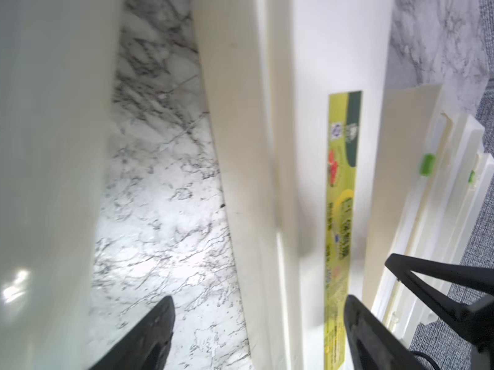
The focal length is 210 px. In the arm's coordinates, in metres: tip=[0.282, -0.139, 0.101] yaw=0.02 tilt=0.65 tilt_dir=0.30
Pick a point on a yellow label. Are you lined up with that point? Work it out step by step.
Yellow label: at (344, 103)
Going straight down, the gripper lands at: (186, 227)
Error right in the picture ~ 0.051 m
Error up in the picture ~ 0.083 m
Picture right, in the arm's axes = (cos(yaw), sin(yaw)) = (cos(0.02), sin(0.02)) = (1.000, 0.020)
Picture up, in the arm's axes = (-sin(yaw), cos(yaw)) = (-0.020, 1.000)
Move = error right * picture right + error up * picture up = 0.051 * (1.000, 0.020) + 0.083 * (-0.020, 1.000) = (0.049, 0.084) m
New position = tip + move = (0.282, -0.139) + (0.049, 0.084) = (0.331, -0.055) m
Distance to move = sqrt(0.049**2 + 0.084**2) = 0.097 m
Lined up (within 0.02 m)? 0.097 >= 0.02, so no
